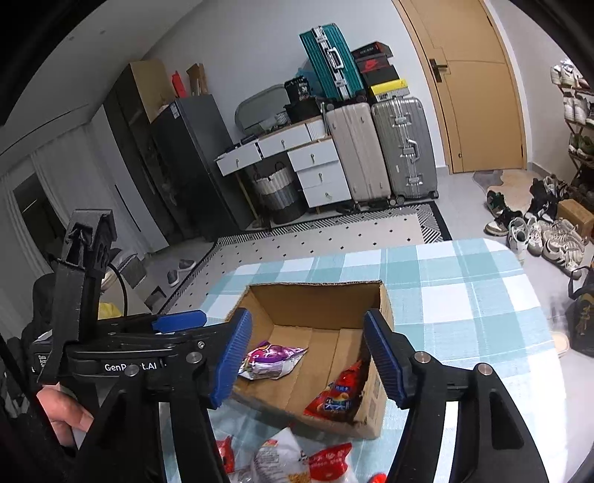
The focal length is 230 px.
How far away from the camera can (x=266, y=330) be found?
392 mm

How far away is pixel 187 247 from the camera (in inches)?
104.84

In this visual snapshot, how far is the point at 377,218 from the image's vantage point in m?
1.76

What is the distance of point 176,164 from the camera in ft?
6.34

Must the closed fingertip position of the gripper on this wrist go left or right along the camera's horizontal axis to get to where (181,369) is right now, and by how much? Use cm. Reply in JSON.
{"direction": "left", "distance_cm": 4.6}

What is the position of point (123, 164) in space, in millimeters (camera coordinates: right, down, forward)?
(-2584, -1301, 2207)

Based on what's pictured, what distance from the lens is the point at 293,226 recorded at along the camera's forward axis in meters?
2.11

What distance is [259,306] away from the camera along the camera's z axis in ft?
1.25

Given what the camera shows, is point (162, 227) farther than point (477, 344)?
Yes

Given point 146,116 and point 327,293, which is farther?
point 146,116

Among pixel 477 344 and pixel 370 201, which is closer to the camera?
pixel 477 344

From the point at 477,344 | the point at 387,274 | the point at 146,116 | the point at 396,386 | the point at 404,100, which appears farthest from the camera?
the point at 146,116

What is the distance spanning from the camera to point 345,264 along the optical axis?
0.51 metres

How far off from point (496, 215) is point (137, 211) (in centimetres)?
418.0

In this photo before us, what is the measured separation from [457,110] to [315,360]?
2623 millimetres

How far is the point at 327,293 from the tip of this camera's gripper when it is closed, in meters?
0.18

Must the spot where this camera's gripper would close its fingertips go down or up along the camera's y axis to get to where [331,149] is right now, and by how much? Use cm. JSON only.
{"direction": "up", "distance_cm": 93.3}

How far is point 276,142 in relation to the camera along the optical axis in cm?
173.1

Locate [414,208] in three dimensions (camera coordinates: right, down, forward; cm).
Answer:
(87.5, -39.4, 170.5)

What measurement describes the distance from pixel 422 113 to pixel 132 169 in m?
3.42

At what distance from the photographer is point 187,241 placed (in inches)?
113.13

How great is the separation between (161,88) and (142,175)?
3.927 feet

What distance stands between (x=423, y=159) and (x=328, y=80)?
1.04m

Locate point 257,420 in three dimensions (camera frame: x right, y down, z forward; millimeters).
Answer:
(-77, 243, 271)

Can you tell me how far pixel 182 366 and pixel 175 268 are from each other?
2.63m

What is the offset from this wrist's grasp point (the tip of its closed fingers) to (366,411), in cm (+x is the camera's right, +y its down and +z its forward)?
(4.7, 9.0, 2.3)

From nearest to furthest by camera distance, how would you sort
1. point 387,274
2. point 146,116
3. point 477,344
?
point 477,344
point 387,274
point 146,116
